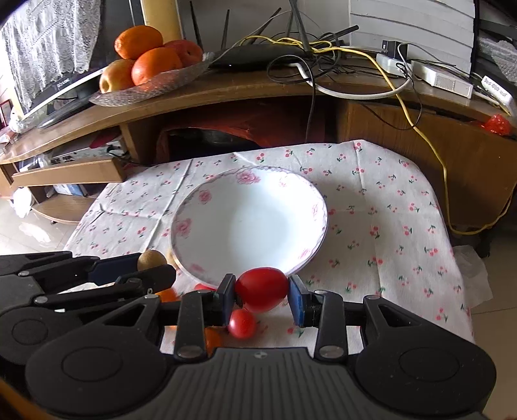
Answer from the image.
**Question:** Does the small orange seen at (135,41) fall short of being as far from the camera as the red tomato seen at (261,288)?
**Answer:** No.

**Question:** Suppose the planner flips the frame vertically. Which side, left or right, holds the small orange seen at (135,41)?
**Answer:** Left.

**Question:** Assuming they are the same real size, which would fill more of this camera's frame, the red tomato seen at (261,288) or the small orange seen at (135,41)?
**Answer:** The red tomato.

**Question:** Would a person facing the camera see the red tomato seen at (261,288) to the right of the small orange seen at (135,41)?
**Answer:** No.

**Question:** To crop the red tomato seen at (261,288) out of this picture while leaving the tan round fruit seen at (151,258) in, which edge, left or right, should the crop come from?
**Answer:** Right.

